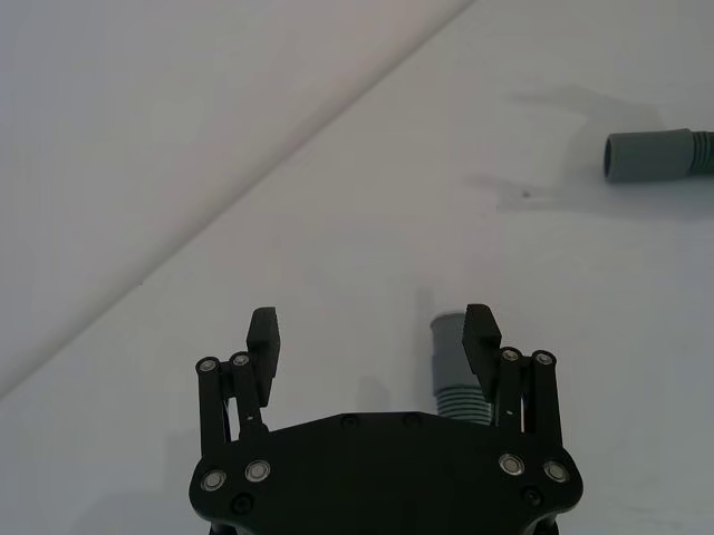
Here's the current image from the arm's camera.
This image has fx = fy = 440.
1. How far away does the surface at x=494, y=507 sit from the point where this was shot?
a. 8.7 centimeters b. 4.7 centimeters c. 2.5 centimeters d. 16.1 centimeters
a
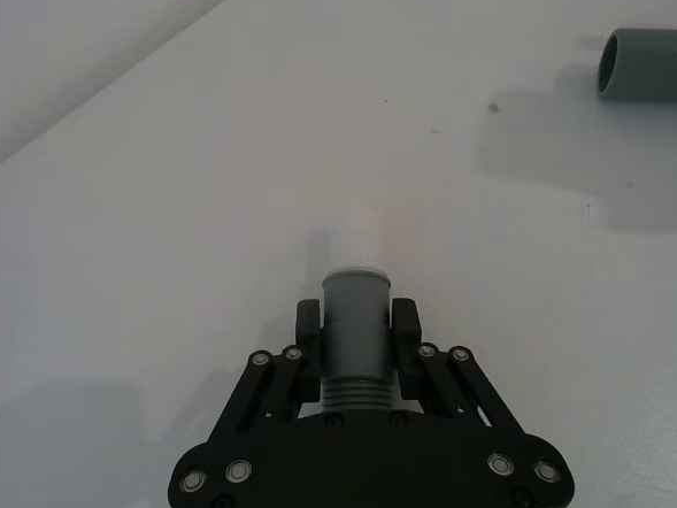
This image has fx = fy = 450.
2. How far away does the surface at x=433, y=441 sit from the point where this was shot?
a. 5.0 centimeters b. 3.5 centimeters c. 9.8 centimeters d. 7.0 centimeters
c
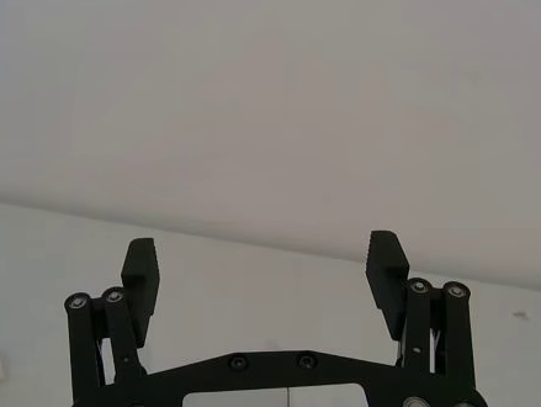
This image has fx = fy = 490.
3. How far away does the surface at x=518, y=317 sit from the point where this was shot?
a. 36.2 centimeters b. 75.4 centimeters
a
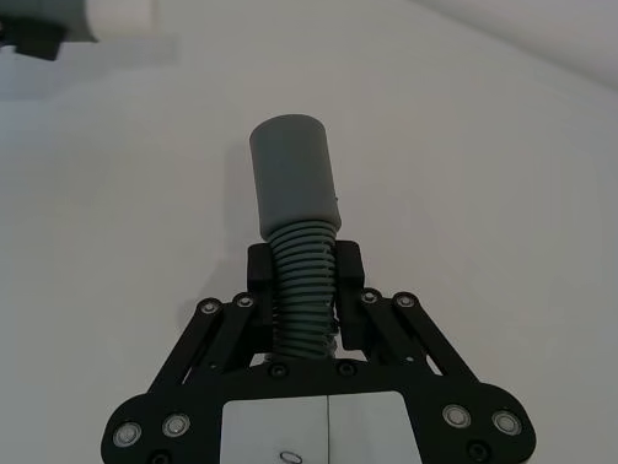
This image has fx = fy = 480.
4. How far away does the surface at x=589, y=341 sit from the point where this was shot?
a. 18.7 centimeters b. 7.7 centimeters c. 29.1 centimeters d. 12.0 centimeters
a
